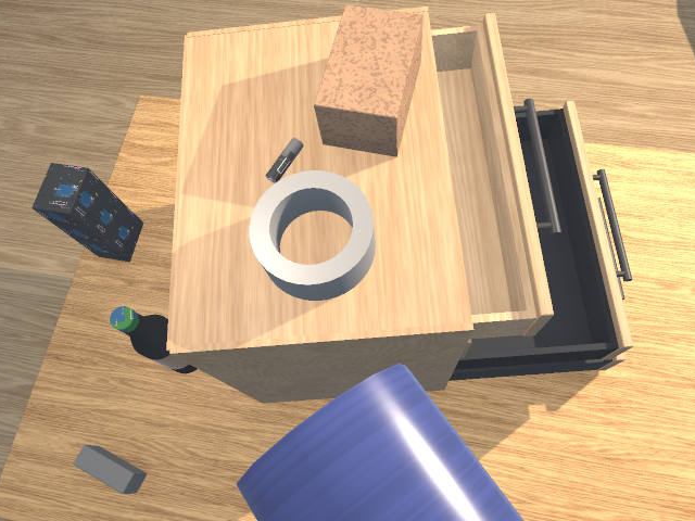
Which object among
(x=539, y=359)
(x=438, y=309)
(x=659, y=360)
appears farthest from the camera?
(x=659, y=360)

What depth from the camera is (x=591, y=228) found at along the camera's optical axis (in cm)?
76.1

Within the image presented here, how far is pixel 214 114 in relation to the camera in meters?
0.625

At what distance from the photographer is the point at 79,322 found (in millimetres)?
960

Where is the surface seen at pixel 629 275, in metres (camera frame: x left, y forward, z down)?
(-0.375, 0.755, 0.019)

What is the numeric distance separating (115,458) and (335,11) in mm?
1755

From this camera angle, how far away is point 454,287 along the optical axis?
531 mm

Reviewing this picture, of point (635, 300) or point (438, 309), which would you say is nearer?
point (438, 309)

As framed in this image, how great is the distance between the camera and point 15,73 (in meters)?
2.116

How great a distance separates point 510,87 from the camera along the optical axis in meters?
1.905

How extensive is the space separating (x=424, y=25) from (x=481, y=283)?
0.978 feet

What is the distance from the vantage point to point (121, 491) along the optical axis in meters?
0.811

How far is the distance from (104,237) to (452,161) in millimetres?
562

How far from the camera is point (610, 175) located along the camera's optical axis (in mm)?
970

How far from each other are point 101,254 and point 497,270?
0.687 metres

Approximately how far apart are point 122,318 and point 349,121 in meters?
0.384

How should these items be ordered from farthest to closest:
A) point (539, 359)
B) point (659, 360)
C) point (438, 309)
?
point (659, 360)
point (539, 359)
point (438, 309)

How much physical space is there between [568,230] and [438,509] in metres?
0.691

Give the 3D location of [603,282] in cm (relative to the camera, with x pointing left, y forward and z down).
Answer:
(-33.1, 73.3, 2.9)

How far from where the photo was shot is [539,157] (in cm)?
62.2

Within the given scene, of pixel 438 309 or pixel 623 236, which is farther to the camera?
pixel 623 236

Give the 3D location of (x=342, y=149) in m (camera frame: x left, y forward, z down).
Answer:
(0.005, 0.595, -0.116)
